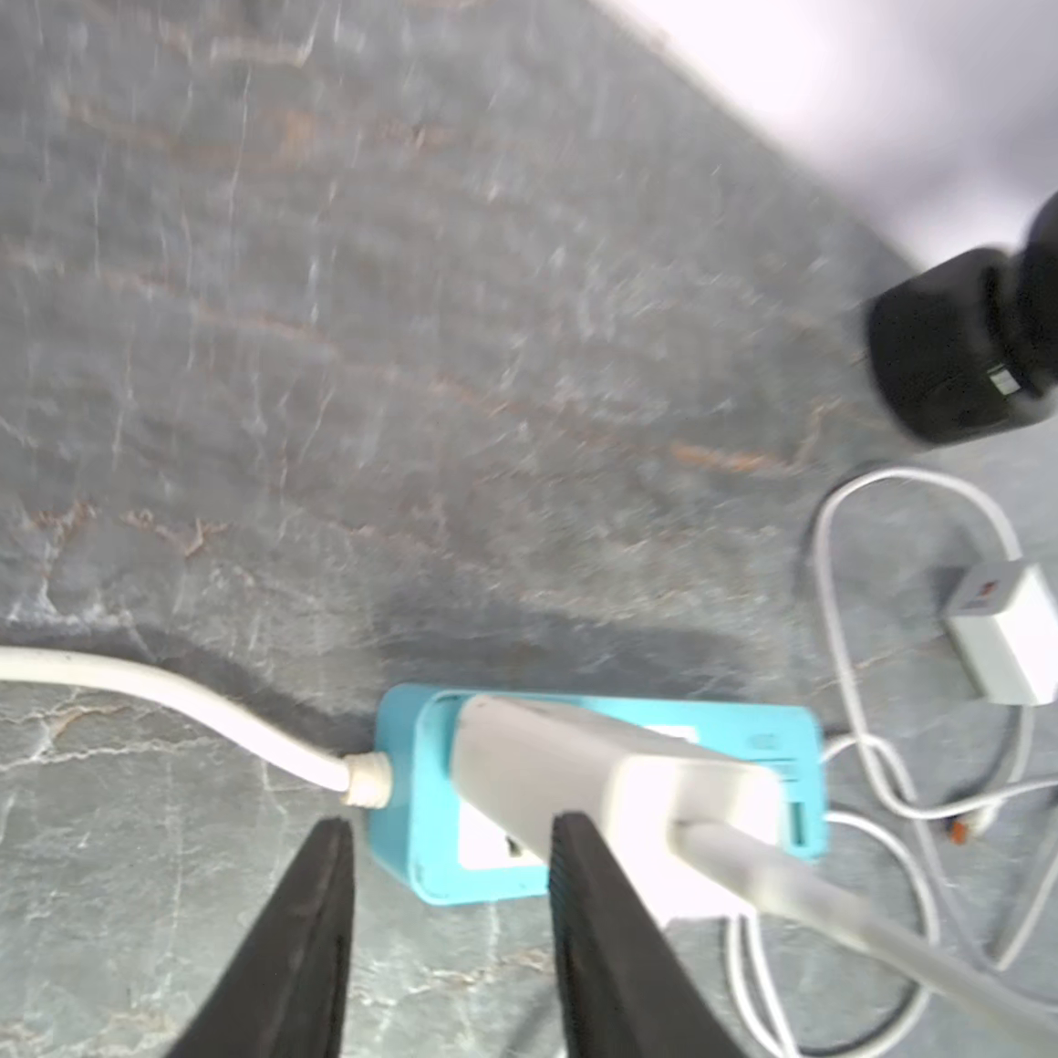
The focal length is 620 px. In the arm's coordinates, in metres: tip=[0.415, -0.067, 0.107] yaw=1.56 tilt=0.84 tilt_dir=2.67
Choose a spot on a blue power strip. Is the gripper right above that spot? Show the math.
Blue power strip: pixel (417, 832)
Going straight down, the gripper lands at: (439, 851)
Gap right in the image: about 0.025 m, after correcting for the viewing angle (in raw pixels, the point is left of the landing spot)
Gap up in the image: about -0.011 m, after correcting for the viewing angle (in raw pixels, the point is above the landing spot)
Image right, in the arm's axes = (cos(yaw), sin(yaw)) = (cos(1.56), sin(1.56)) = (0.011, 1.000)
Image up, in the arm's axes = (-sin(yaw), cos(yaw)) = (-1.000, 0.011)
Move = gap right * image right + gap up * image up = 0.025 * (0.011, 1.000) + (-0.011) * (-1.000, 0.011) = (0.011, 0.025) m
Goal = tip + move = (0.415, -0.067) + (0.011, 0.025) = (0.426, -0.042) m
Length of the move = sqrt(0.011^2 + 0.025^2) = 0.027 m
Lined up (within 0.02 m)? 0.027 >= 0.02, so no
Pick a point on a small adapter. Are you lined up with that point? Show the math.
Small adapter: pixel (1000, 615)
Going straight down, the gripper lands at: (439, 851)
Gap right in the image: about 0.334 m
Gap up in the image: about 0.053 m
Image right, in the arm's axes = (cos(yaw), sin(yaw)) = (cos(1.56), sin(1.56)) = (0.011, 1.000)
Image up, in the arm's axes = (-sin(yaw), cos(yaw)) = (-1.000, 0.011)
Move = gap right * image right + gap up * image up = 0.334 * (0.011, 1.000) + 0.053 * (-1.000, 0.011) = (-0.049, 0.335) m
Goal = tip + move = (0.415, -0.067) + (-0.049, 0.335) = (0.366, 0.268) m
Length of the move = sqrt((-0.049)^2 + 0.335^2) = 0.339 m
Lined up (within 0.02 m)? 0.339 >= 0.02, so no
